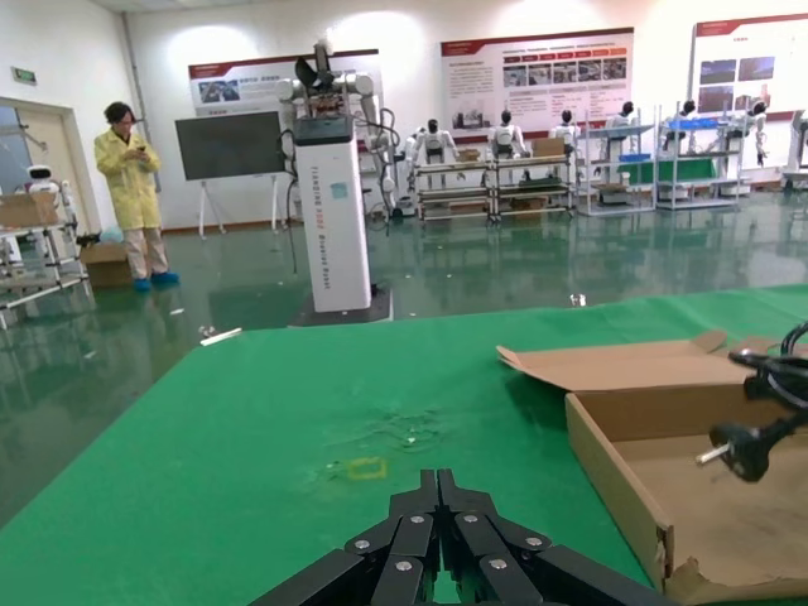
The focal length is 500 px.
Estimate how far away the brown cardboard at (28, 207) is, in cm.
420.3
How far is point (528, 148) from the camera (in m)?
6.232
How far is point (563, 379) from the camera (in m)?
0.597
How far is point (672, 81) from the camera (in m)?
6.295
